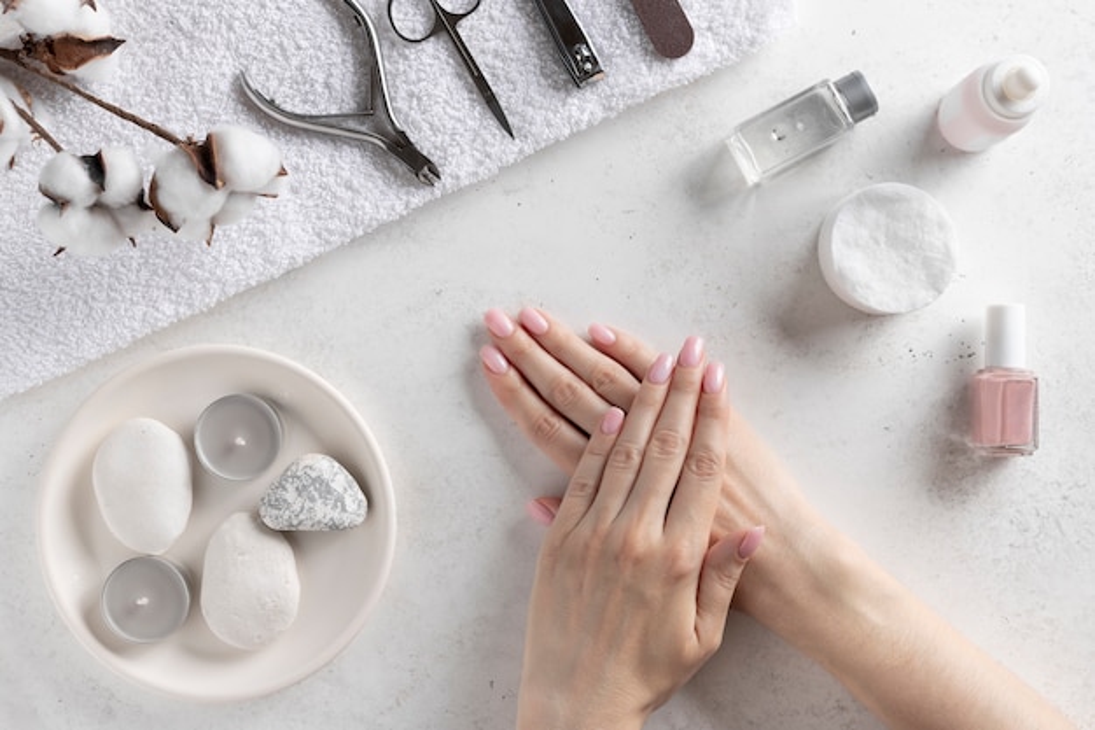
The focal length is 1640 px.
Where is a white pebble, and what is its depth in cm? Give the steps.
Pixel: (144, 485)
Opposite edges: (135, 419), (151, 554)
Size in pixels = √((151 − 135)² + (554 − 419)²) = 136 px
Actual size ≈ 5.8 cm
Depth = focal length × actual size / size in pixels = 1640 × 5.8 / 136 = 69.9 cm
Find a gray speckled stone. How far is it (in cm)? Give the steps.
Pixel: (313, 498)
Opposite edges: (259, 503), (364, 494)
Size in pixels = √((364 − 259)² + (503 − 494)²) = 105 px
Actual size ≈ 4.5 cm
Depth = focal length × actual size / size in pixels = 1640 × 4.5 / 105 = 70.3 cm
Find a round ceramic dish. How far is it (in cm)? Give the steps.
Pixel: (216, 499)
Opposite edges: (65, 429), (366, 615)
Size in pixels = √((366 − 65)² + (615 − 429)²) = 354 px
Actual size ≈ 15.4 cm
Depth = focal length × actual size / size in pixels = 1640 × 15.4 / 354 = 71.3 cm
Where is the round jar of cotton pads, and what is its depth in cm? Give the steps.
Pixel: (887, 249)
Opposite edges: (817, 254), (955, 244)
Size in pixels = √((955 − 817)² + (254 − 244)²) = 138 px
Actual size ≈ 5.8 cm
Depth = focal length × actual size / size in pixels = 1640 × 5.8 / 138 = 68.9 cm
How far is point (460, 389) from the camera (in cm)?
72.7
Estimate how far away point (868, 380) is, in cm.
72.3
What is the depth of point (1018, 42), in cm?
71.7
